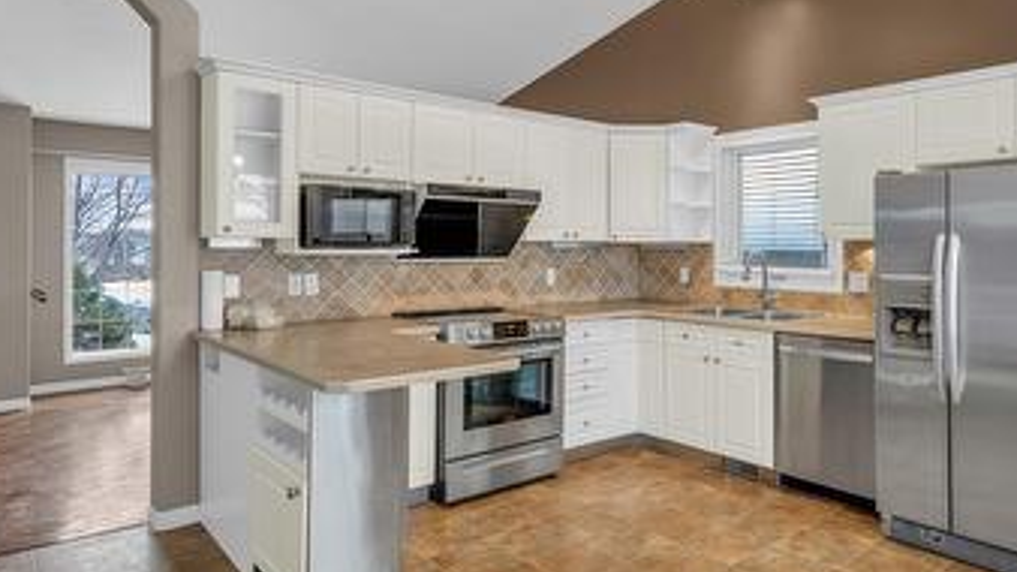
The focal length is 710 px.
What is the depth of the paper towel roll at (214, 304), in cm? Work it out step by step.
Opposite edges: (213, 270), (213, 331)
Actual size ≈ 30.8 cm
Size in the image = 331 - 270 = 61 px
Distance from the camera = focal length * actual size / size in the image = 710 * 30.8 / 61 = 358.5 cm
